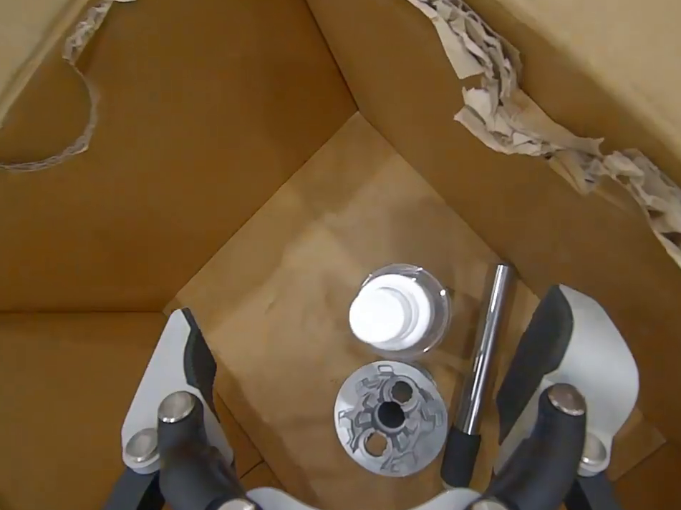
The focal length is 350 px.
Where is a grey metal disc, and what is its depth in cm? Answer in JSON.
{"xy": [390, 399], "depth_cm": 17.4}
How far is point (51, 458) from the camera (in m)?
0.14
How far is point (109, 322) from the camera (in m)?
0.22
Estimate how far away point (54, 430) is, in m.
0.15
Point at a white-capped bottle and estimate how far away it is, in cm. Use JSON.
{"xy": [399, 310], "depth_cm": 11.3}
